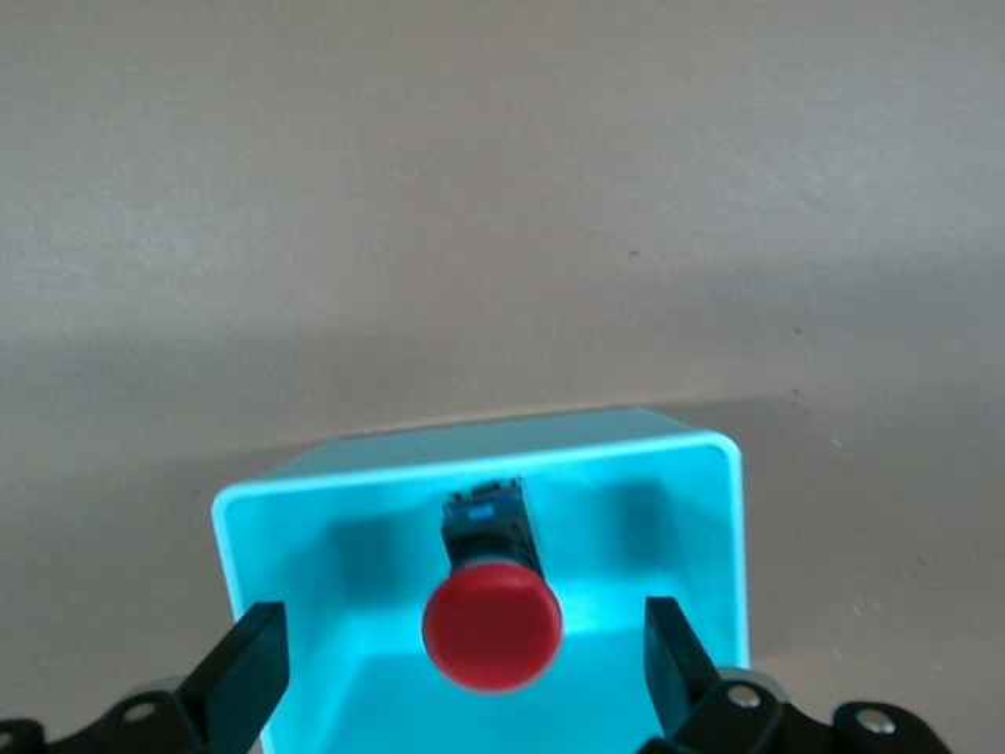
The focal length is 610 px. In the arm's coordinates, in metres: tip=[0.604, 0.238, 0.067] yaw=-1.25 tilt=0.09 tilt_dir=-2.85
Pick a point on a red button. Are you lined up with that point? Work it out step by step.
Red button: at (493, 616)
Spot straight below the gripper: (469, 613)
Offset right in the image ≈ 0.007 m
Offset up in the image ≈ 0.002 m
Image right, in the arm's axes = (cos(yaw), sin(yaw)) = (cos(-1.25), sin(-1.25)) = (0.315, -0.949)
Image up, in the arm's axes = (-sin(yaw), cos(yaw)) = (0.949, 0.315)
Move = offset right · image right + offset up · image up = 0.007 · (0.315, -0.949) + 0.002 · (0.949, 0.315) = (0.004, -0.006) m
New position = tip + move = (0.604, 0.238) + (0.004, -0.006) = (0.608, 0.232) m
Length of the move = √(0.004² + (-0.006)²) = 0.007 m
Lined up (within 0.02 m)? 0.007 < 0.02, so yes
